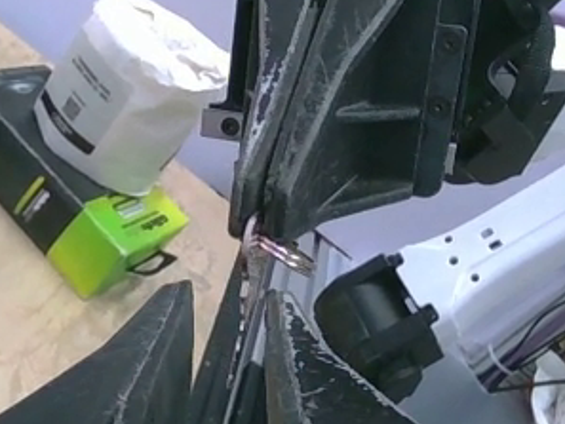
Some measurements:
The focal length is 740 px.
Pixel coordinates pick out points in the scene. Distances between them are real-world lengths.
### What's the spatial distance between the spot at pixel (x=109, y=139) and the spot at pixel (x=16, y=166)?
Roughly 70 mm.

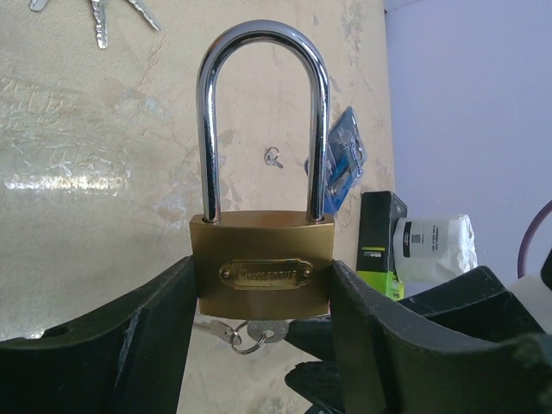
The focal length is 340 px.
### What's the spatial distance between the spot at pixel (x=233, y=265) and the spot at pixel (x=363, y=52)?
Roughly 624 mm.

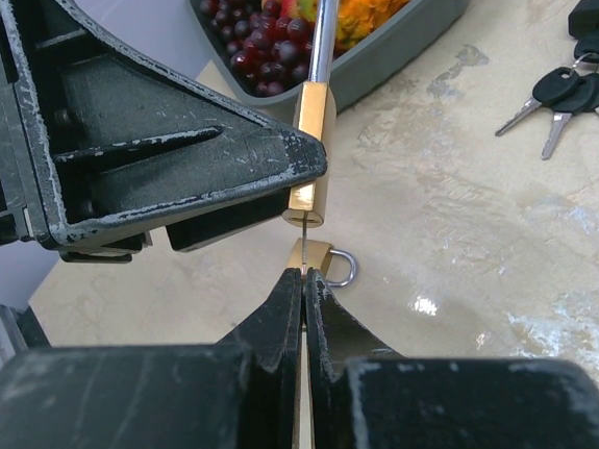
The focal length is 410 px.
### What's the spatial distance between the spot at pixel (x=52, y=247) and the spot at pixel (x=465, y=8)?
Roughly 386 mm.

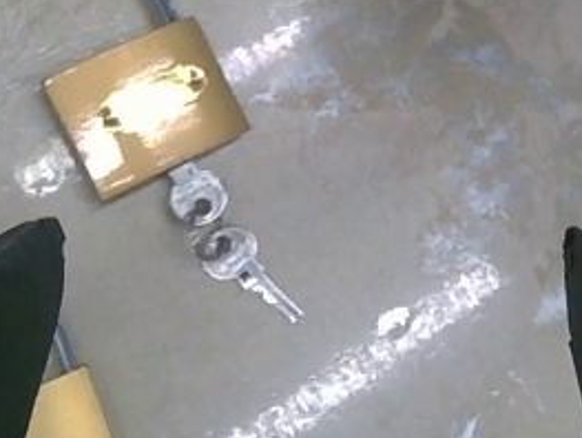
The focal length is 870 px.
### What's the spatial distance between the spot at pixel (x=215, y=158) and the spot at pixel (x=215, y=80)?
Roughly 29 mm.

